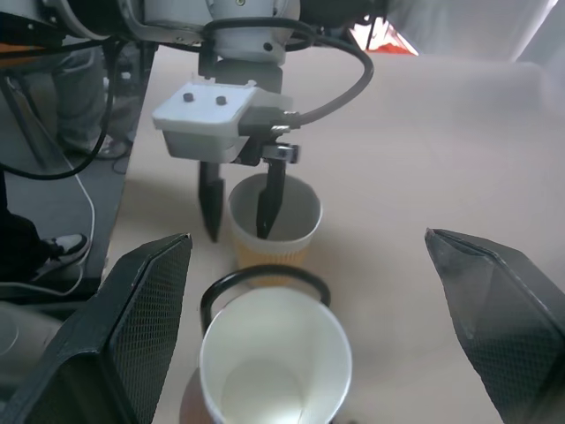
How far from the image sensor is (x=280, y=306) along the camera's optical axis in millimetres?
206

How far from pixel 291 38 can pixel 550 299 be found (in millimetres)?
217

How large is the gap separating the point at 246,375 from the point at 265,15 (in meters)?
0.24

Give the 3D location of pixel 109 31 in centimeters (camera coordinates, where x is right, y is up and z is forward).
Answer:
(-11.6, 12.5, 23.8)

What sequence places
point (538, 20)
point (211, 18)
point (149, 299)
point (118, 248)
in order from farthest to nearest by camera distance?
point (538, 20)
point (118, 248)
point (211, 18)
point (149, 299)

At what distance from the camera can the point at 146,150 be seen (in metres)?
0.42

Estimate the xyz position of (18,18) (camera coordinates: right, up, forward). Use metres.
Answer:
(-0.170, 0.127, 0.227)

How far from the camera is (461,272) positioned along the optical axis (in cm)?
8.3

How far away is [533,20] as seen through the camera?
0.81 meters

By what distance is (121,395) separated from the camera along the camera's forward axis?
6.1cm

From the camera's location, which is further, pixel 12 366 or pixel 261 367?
pixel 12 366

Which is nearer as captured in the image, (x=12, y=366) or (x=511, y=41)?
(x=12, y=366)

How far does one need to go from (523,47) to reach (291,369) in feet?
3.21

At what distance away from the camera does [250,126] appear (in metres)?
0.19

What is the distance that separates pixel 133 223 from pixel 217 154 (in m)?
0.20

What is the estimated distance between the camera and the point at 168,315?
0.267 ft

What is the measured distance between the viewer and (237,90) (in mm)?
197

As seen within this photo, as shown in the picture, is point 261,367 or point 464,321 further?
point 261,367

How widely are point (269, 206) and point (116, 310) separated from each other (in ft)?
0.67

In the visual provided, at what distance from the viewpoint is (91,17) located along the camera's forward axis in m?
0.23

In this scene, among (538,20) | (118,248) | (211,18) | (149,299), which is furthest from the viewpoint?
(538,20)

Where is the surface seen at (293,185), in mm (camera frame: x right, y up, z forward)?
(13, 21, 280)

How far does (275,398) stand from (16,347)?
0.30m
